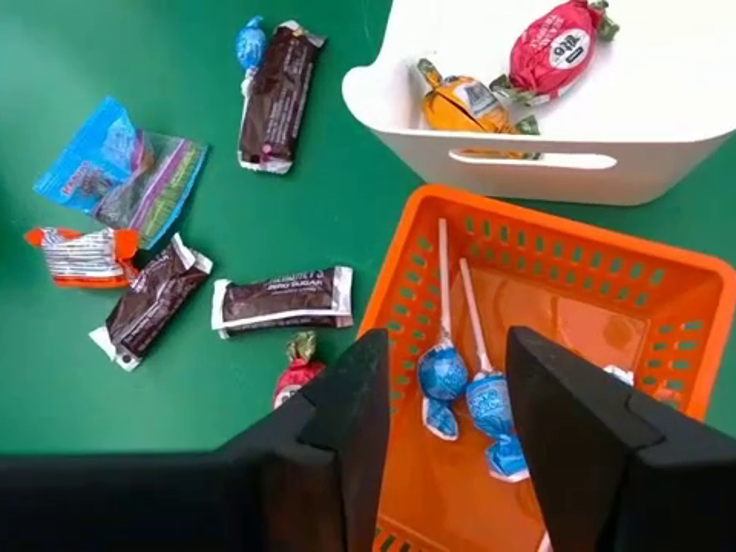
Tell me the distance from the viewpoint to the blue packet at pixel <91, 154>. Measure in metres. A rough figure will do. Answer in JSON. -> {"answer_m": 0.30}
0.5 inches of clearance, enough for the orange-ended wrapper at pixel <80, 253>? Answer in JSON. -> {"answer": false}
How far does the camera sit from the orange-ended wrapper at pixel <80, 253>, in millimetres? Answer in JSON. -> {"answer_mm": 277}
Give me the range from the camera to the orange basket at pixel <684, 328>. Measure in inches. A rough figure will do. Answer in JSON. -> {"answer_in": 7}
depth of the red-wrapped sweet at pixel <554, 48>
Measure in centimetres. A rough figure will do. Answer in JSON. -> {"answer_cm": 22}
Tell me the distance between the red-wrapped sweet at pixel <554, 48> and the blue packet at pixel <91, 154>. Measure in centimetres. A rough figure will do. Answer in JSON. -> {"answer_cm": 27}
